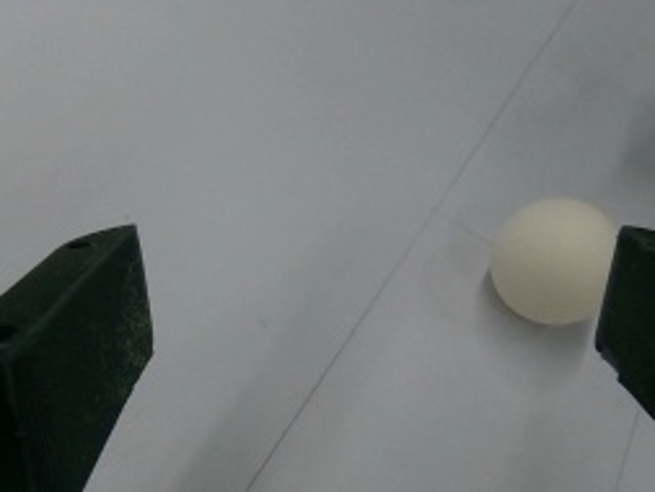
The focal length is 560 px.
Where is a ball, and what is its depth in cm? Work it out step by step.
Location: (552, 260)
Endpoints: (536, 323), (564, 197)
Size in the image = sqrt((564 - 536)**2 + (323 - 197)**2) = 129 px
True size ~ 4.0 cm
Distance from the camera = focal length * true size / size in the image = 560 * 4.0 / 129 = 17.4 cm
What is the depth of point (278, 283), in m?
0.18
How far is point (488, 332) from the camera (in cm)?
18.6
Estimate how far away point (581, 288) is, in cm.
16.4
